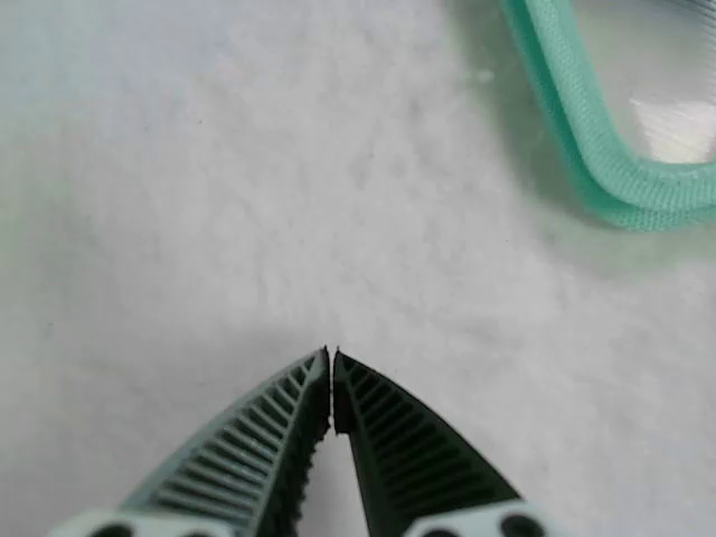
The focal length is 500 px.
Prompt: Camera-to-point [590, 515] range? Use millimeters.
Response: around 169mm

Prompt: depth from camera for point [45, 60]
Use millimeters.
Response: around 197mm

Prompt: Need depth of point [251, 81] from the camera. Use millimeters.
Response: around 192mm

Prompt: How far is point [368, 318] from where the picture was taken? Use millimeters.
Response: around 177mm

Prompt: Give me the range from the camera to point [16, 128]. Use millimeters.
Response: around 193mm

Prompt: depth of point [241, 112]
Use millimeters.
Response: around 190mm

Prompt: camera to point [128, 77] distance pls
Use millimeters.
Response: around 195mm

